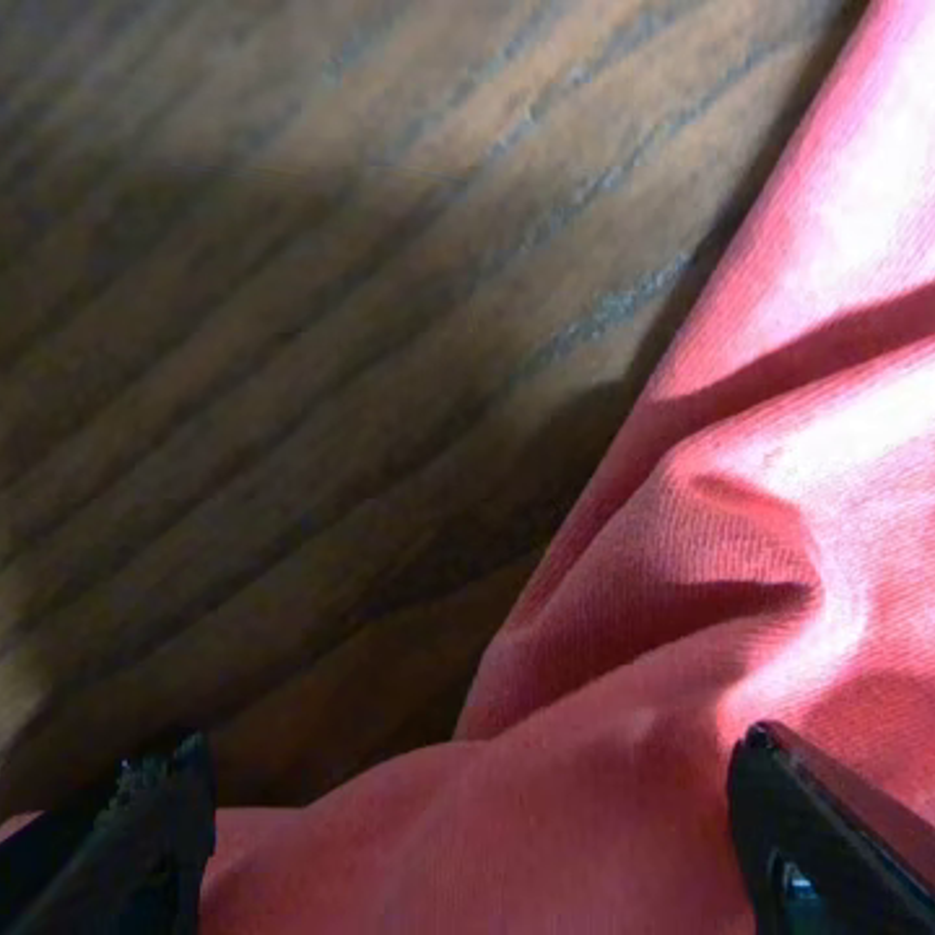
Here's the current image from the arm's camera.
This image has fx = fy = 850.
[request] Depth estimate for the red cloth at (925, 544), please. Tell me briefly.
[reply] Roughly 4.4 inches from the viewpoint.
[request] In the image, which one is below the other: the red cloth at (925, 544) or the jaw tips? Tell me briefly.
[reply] The jaw tips appear below the red cloth at (925, 544) in the image.
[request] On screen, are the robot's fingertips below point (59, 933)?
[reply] No.
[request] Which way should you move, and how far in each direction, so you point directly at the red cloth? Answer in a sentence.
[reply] Adjust 2.4 inches right and 0.6 inches up.
